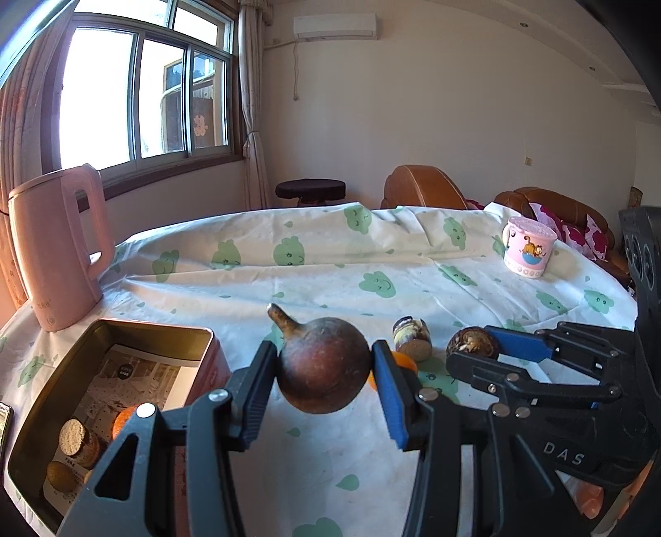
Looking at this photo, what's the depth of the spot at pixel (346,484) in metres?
0.12m.
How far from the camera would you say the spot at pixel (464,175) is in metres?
2.10m.
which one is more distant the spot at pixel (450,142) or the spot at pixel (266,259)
The spot at pixel (450,142).
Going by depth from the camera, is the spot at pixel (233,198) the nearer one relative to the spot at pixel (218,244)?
Nope.
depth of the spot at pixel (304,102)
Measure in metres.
1.99m.
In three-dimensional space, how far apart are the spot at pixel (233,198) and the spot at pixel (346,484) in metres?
2.20m.
